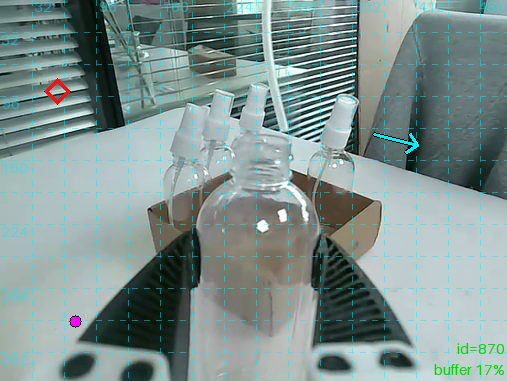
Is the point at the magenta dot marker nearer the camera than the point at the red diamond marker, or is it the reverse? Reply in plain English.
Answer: In the depth comparison of the point at the magenta dot marker and the point at the red diamond marker, the closer one is the point at the magenta dot marker.
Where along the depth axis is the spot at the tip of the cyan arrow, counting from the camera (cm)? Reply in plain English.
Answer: Along the camera's viewing axis, the spot at the tip of the cyan arrow is 52.5 centimetres out.
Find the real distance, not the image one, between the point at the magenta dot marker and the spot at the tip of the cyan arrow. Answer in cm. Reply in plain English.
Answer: The point at the magenta dot marker and the spot at the tip of the cyan arrow sit about 47.3 centimetres from each other.
